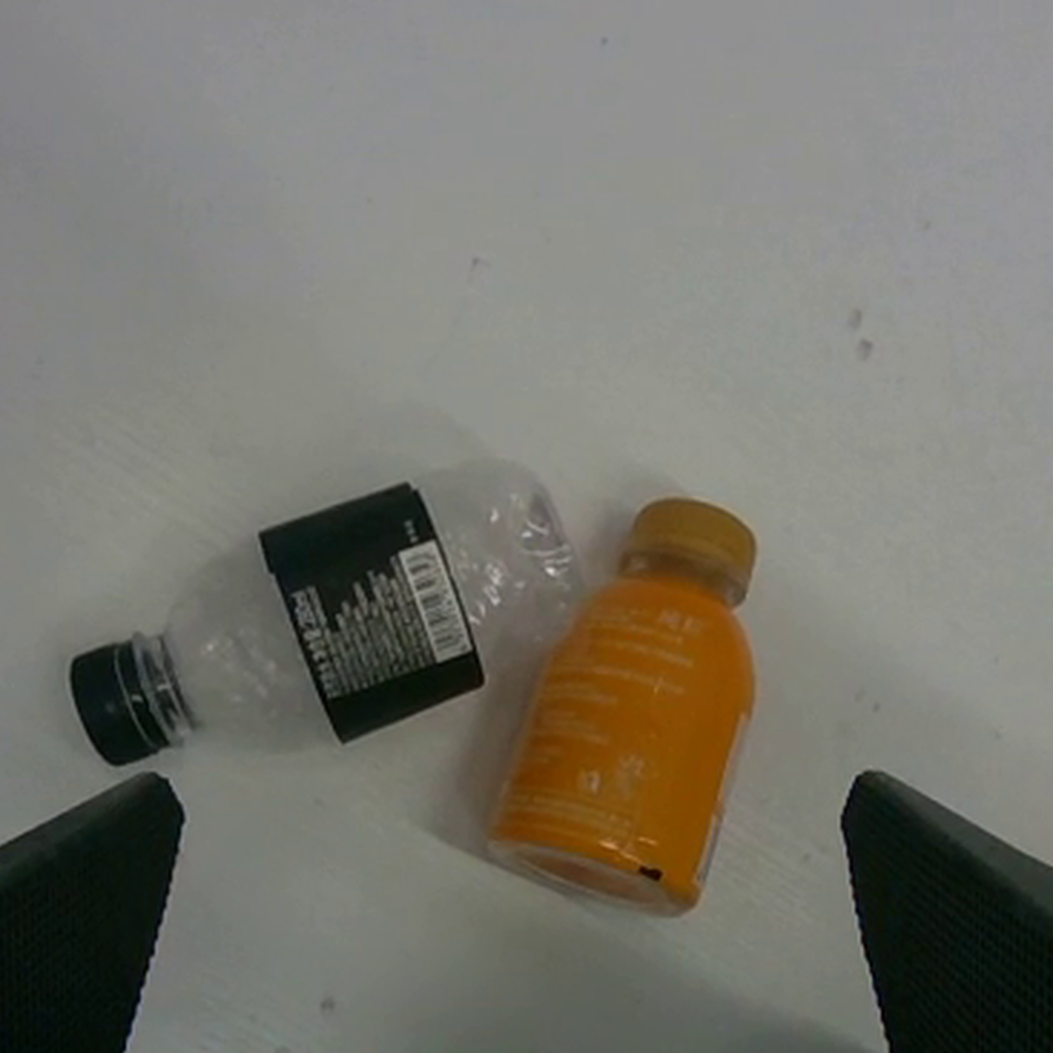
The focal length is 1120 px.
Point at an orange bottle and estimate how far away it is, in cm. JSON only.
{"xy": [612, 804], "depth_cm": 29.4}
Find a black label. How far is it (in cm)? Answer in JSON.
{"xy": [362, 578], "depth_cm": 28.1}
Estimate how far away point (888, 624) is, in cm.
39.5
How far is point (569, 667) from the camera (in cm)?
31.7
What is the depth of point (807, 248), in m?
0.39
